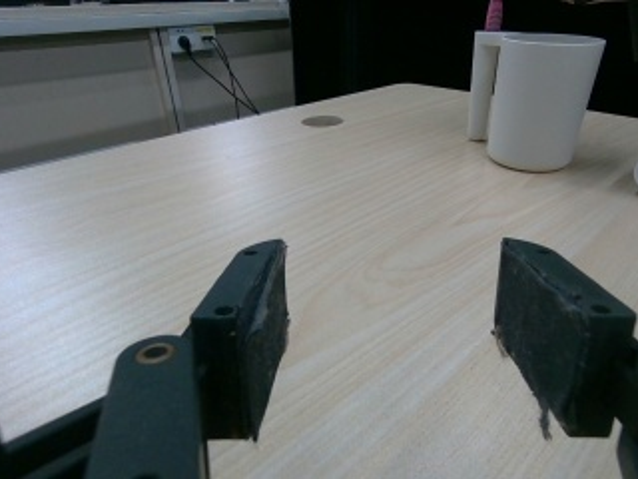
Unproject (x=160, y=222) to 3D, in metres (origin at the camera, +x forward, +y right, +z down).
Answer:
(0.294, -0.103, -0.011)

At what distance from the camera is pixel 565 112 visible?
0.307 m

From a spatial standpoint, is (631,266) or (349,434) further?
(631,266)

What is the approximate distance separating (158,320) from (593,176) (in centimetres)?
32.7

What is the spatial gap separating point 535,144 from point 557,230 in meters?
0.096

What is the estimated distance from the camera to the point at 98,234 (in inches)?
11.15

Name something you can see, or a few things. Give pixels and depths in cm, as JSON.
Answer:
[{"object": "cup", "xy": [539, 96], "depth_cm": 30.4}]

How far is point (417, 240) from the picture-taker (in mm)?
256

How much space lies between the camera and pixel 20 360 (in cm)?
18.9

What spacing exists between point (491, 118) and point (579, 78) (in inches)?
2.89

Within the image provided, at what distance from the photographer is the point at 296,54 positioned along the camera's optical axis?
1.432 m

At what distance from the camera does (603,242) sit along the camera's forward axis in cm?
24.3

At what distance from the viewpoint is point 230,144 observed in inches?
17.15

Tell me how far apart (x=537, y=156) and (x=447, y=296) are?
18.7cm

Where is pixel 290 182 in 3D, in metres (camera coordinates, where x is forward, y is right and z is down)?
(0.343, -0.022, -0.044)

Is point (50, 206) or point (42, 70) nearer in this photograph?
point (50, 206)

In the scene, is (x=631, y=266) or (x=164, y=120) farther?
(x=164, y=120)

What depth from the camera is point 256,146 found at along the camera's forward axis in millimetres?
428
